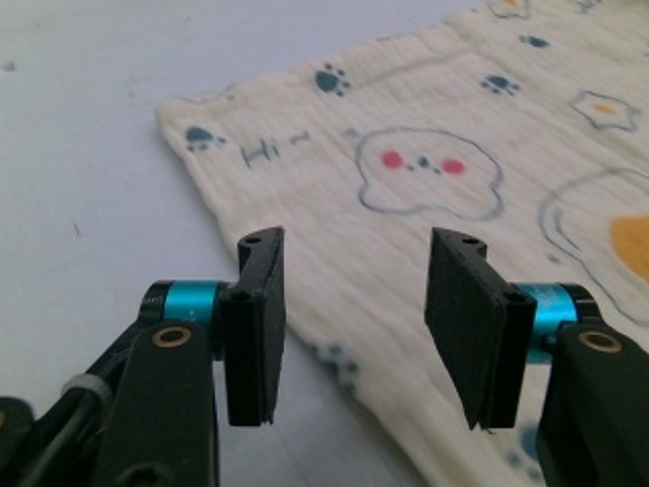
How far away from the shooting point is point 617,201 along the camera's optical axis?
0.573ft

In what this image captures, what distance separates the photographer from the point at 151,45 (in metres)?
0.208

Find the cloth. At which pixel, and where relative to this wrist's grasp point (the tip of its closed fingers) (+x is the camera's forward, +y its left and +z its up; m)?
[453,173], offset (0.062, -0.044, 0.035)

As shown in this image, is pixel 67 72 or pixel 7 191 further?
pixel 67 72

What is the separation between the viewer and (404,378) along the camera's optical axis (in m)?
0.128

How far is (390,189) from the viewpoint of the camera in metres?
0.168

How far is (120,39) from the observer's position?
209mm

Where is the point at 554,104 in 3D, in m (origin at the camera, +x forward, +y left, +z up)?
(0.206, -0.107, 0.065)

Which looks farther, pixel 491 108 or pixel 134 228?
pixel 491 108

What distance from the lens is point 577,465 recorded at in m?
0.065

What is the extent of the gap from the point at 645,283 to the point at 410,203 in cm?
8.5

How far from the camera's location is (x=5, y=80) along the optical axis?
186 mm

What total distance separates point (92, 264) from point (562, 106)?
0.687ft

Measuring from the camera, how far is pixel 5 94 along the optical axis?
7.12 inches

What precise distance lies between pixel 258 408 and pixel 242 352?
0.011m

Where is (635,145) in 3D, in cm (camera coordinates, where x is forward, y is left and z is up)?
(19.5, -13.6, 4.3)

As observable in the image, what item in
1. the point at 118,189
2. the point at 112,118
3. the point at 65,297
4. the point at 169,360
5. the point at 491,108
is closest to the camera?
the point at 169,360

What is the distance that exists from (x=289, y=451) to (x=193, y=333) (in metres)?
0.061
